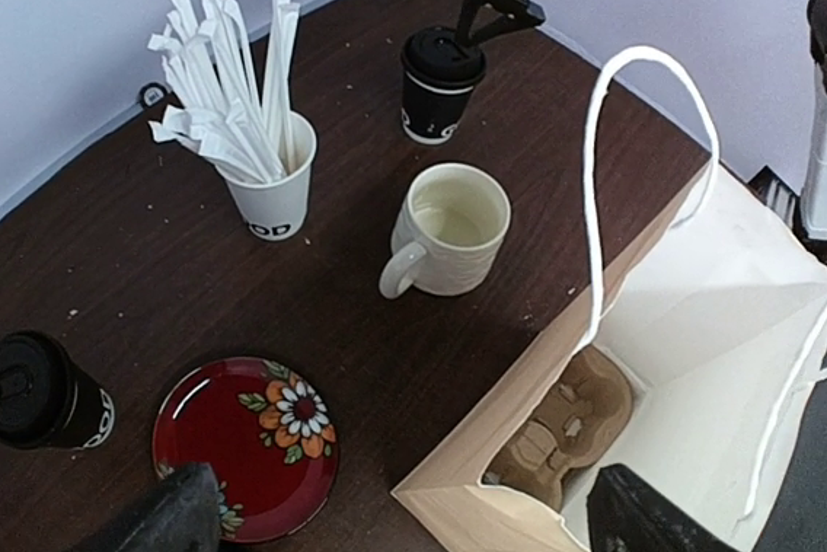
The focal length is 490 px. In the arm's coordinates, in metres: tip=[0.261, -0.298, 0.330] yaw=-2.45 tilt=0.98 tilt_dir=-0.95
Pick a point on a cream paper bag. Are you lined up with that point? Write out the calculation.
Cream paper bag: at (715, 324)
Going straight down, the gripper lands at: (362, 508)
Offset right in the picture ≈ 0.217 m
Offset up in the picture ≈ 0.096 m
Picture right, in the arm's axes = (cos(yaw), sin(yaw)) = (cos(-2.45), sin(-2.45)) = (-0.770, -0.638)
Picture up, in the arm's axes = (-sin(yaw), cos(yaw)) = (0.638, -0.770)
Move = offset right * picture right + offset up * picture up = 0.217 * (-0.770, -0.638) + 0.096 * (0.638, -0.770) = (-0.106, -0.212) m
New position = tip + move = (0.261, -0.298) + (-0.106, -0.212) = (0.155, -0.510) m
Distance to move = sqrt((-0.106)^2 + (-0.212)^2) = 0.237 m
Lined up (within 0.02 m)? 0.237 >= 0.02, so no
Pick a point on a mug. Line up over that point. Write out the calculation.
Mug: at (453, 222)
Going straight down, the gripper lands at: (362, 508)
Offset right in the picture ≈ 0.078 m
Offset up in the picture ≈ 0.269 m
Picture right, in the arm's axes = (cos(yaw), sin(yaw)) = (cos(-2.45), sin(-2.45)) = (-0.770, -0.638)
Picture up, in the arm's axes = (-sin(yaw), cos(yaw)) = (0.638, -0.770)
Move = offset right * picture right + offset up * picture up = 0.078 * (-0.770, -0.638) + 0.269 * (0.638, -0.770) = (0.112, -0.257) m
New position = tip + move = (0.261, -0.298) + (0.112, -0.257) = (0.373, -0.555) m
Distance to move = sqrt(0.112^2 + (-0.257)^2) = 0.280 m
Already lined up (within 0.02 m)? 0.280 >= 0.02, so no
